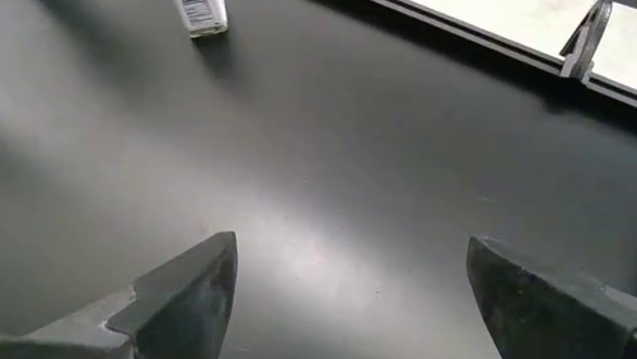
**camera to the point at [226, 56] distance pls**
41.5 centimetres.

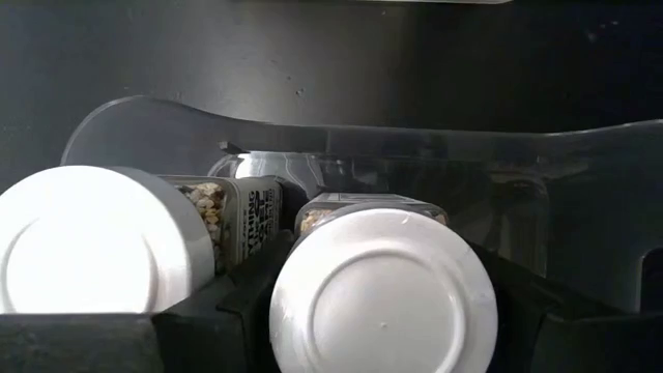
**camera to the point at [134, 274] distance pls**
6.4 centimetres.

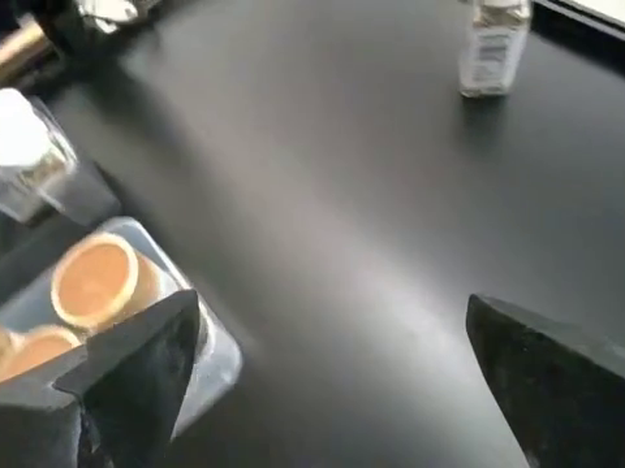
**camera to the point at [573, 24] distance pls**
41.1 centimetres.

